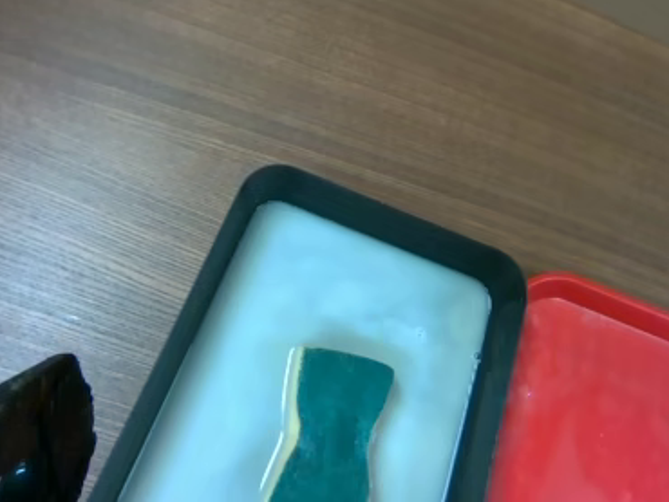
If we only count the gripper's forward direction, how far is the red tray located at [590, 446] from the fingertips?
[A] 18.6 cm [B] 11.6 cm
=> [A] 18.6 cm
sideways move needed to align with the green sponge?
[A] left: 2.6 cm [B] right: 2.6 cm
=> [A] left: 2.6 cm
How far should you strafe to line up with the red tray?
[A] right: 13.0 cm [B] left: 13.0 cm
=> [A] right: 13.0 cm
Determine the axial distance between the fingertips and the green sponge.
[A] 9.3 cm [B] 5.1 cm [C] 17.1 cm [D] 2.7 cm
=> [C] 17.1 cm
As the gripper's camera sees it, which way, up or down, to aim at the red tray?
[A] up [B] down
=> [B] down
